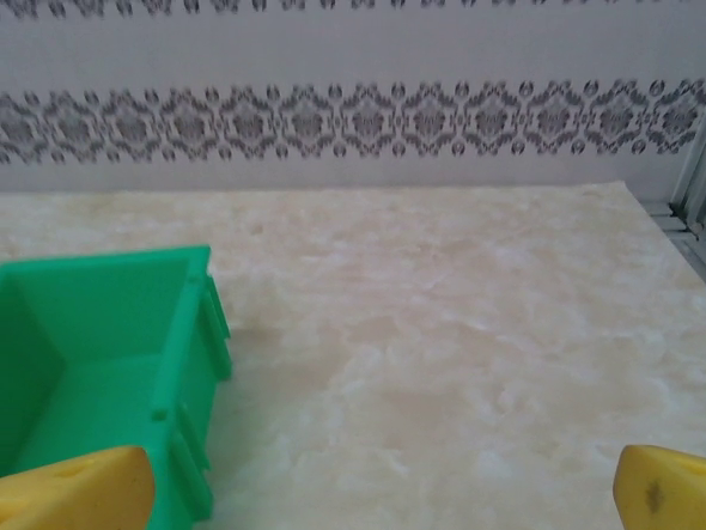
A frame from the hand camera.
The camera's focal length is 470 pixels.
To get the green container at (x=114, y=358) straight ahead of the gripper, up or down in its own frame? Down.
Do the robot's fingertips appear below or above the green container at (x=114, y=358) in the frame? Below.
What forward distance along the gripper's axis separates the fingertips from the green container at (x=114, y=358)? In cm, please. Approx. 19.0 cm.
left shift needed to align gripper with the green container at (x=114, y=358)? Yes.
